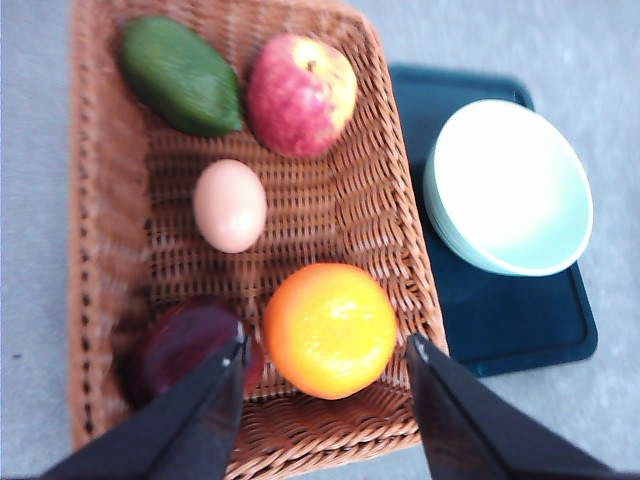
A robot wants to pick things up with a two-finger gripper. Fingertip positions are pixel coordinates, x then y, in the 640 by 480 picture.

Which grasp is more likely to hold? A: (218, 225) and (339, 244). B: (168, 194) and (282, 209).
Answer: B

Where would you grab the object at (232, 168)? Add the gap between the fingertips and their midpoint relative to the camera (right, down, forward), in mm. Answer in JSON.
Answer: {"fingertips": [[173, 212], [275, 218]], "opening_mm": 65, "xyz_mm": [-69, -16, 296]}

